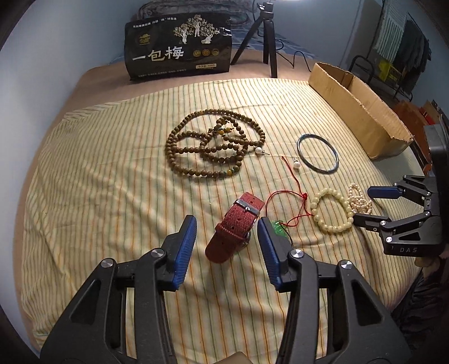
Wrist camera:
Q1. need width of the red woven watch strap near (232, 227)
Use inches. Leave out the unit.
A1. 0.9

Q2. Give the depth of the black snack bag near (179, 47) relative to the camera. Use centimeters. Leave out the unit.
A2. 28.0

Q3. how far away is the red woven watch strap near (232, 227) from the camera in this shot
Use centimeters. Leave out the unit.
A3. 10.8

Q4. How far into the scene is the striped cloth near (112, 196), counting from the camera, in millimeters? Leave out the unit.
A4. 165

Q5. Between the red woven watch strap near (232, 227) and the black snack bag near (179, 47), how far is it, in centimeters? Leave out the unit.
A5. 36.5

